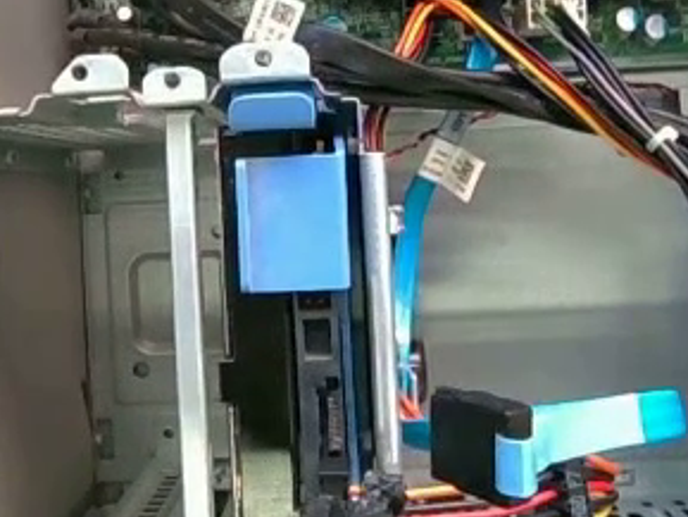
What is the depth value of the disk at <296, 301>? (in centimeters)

18.7

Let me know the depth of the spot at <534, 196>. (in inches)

13.3

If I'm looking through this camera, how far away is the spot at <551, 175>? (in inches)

13.3

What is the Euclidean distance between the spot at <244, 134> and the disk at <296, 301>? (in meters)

0.034

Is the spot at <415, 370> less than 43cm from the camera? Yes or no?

yes

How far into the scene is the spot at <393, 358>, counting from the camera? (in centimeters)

19.6

